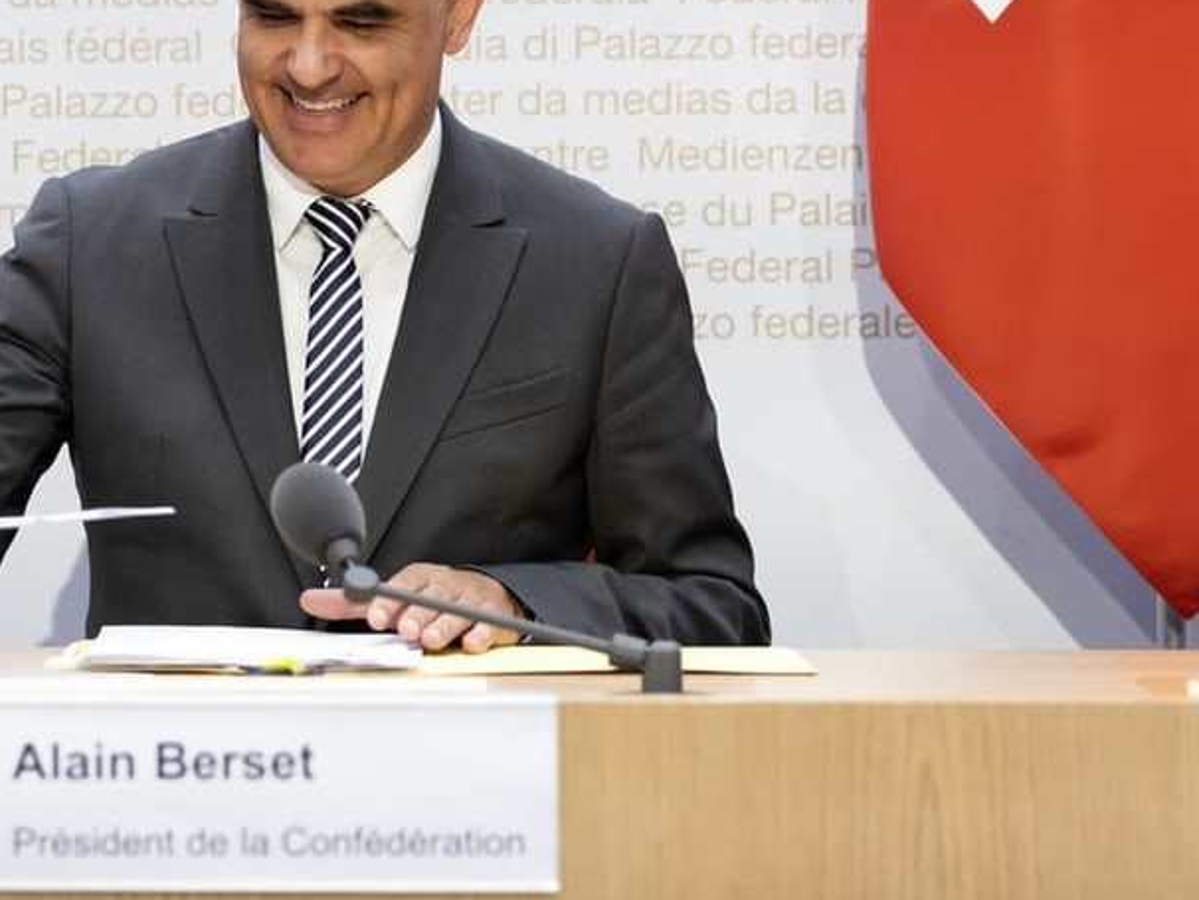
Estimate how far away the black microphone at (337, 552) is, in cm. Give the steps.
Opposite edges: (273, 484), (681, 693)
True span across the view ≈ 24.7 cm
Span in pixels = √((681 − 273)² + (693 − 484)²) = 458 px
Focal length ≈ 7100 px
Distance from the camera = focal length × true span ÷ span in pixels = 7100 × 24.7 ÷ 458 = 382.9 cm
